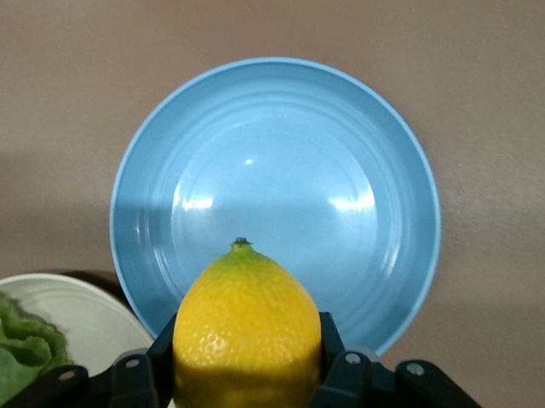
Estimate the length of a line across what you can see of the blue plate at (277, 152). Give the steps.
Physical size ≈ 19.5 cm
Edges: (114, 188), (438, 214)
Apparent size = √((438 − 114)² + (214 − 188)²) = 325 px
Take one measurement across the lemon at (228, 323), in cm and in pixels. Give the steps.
Physical size ≈ 5.3 cm
Edges: (175, 323), (319, 323)
Apparent size = 319 − 175 = 144 px
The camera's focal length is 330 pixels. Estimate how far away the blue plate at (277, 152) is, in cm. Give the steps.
Depth = focal length × physical size / apparent size = 330 × 19.5 / 325 = 19.8 cm
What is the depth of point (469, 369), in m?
0.204
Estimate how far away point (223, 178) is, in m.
0.223
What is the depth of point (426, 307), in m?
0.208
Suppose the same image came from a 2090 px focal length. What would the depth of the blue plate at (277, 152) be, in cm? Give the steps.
Depth = focal length × physical size / apparent size = 2090 × 19.5 / 325 = 125.4 cm
